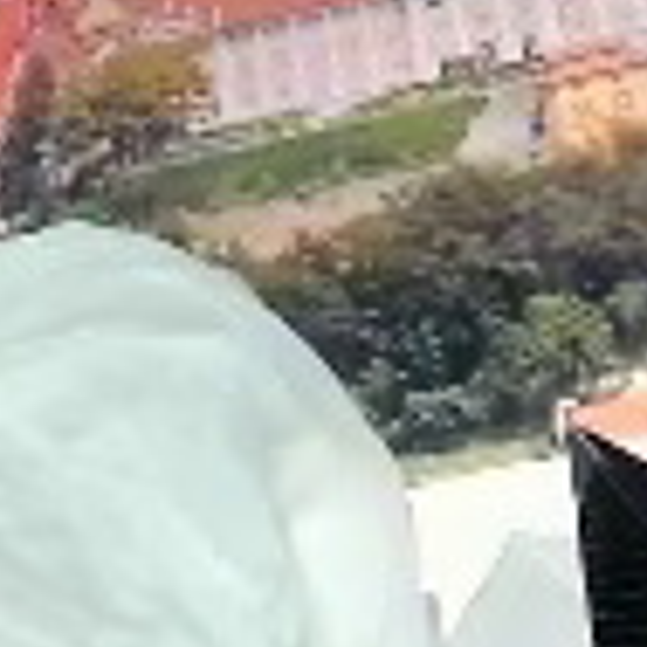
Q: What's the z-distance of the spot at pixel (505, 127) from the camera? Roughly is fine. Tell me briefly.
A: Maybe 67 cm.
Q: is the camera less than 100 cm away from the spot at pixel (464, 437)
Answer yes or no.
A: yes
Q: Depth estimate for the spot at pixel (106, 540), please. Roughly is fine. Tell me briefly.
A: 53 cm.
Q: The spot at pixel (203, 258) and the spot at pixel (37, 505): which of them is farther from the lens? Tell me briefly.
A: The spot at pixel (203, 258) is the farther one.
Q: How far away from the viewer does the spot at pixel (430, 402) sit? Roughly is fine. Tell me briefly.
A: Roughly 61 cm from the viewpoint.
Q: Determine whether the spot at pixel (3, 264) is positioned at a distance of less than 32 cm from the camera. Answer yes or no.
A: no
